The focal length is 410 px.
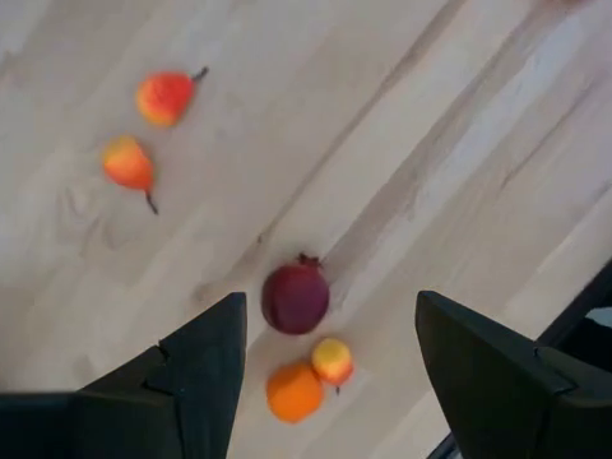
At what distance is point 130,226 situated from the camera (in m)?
0.29

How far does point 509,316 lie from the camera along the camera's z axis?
34.2 cm

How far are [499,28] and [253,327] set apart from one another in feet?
0.91

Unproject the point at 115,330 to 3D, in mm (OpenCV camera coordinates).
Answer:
(-144, 77, 305)

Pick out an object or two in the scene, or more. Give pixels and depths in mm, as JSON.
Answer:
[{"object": "dark red round fruit", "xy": [297, 296], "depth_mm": 278}]

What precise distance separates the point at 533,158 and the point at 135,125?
0.29 m

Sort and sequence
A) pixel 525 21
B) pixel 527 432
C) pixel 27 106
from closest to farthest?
pixel 527 432 < pixel 27 106 < pixel 525 21

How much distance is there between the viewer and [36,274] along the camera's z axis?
0.29 metres

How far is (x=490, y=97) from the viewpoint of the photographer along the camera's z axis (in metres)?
0.30

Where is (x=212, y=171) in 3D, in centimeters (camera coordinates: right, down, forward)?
(-6.6, -4.0, 28.6)

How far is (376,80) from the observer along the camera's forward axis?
28.5cm

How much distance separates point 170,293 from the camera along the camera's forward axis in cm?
30.4

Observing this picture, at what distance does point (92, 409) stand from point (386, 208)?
0.928 ft

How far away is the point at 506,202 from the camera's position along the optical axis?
1.043 ft

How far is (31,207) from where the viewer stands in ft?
0.91

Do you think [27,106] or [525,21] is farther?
[525,21]

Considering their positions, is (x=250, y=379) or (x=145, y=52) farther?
(x=250, y=379)
